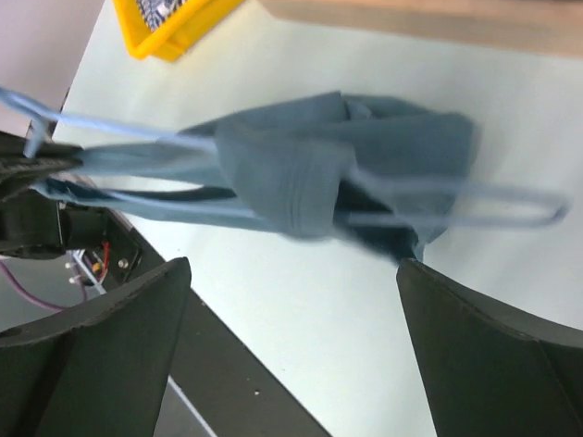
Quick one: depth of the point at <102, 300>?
9.7 cm
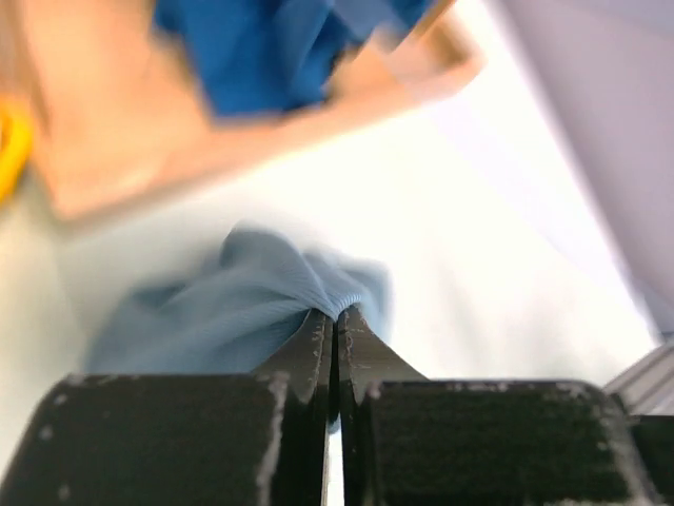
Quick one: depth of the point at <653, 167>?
65.1 cm
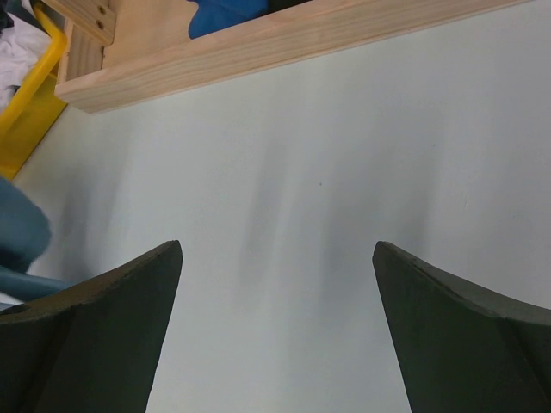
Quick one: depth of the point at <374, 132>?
29.5 cm
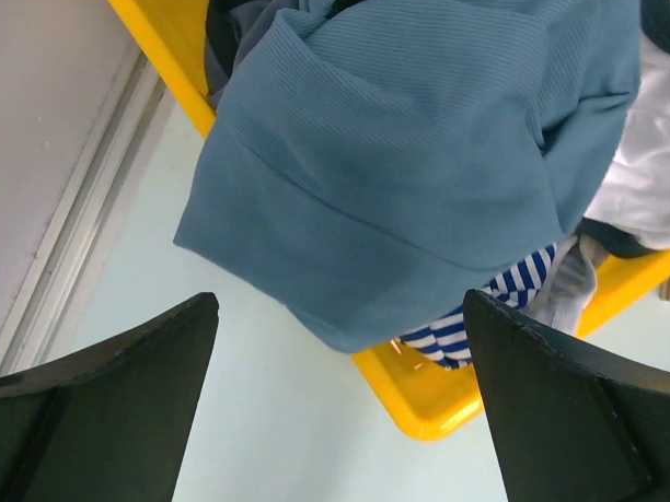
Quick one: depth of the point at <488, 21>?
14.8 cm
